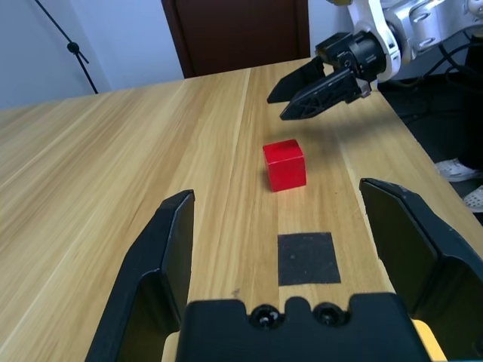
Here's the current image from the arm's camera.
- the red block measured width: 4 centimetres
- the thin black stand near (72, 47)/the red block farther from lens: The thin black stand
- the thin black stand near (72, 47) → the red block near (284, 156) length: 185 centimetres
